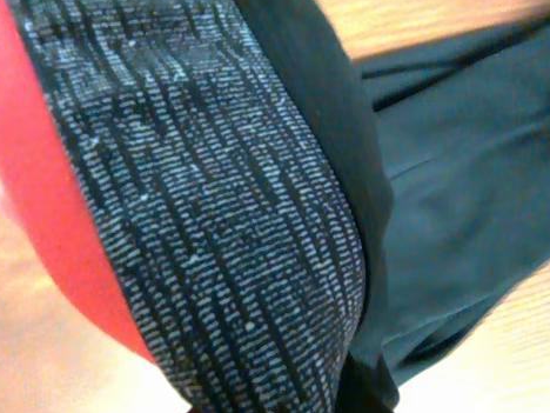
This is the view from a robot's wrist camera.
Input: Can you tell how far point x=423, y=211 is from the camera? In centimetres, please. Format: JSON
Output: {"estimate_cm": 24.8}
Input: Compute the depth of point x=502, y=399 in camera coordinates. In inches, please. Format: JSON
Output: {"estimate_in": 9.9}
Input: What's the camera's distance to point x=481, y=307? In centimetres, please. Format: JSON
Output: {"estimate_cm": 24.9}
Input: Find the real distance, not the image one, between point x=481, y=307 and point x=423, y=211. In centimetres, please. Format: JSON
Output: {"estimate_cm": 7.6}
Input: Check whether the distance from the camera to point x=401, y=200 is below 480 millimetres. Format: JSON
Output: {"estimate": true}
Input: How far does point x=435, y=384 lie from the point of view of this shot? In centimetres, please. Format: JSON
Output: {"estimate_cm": 24.7}
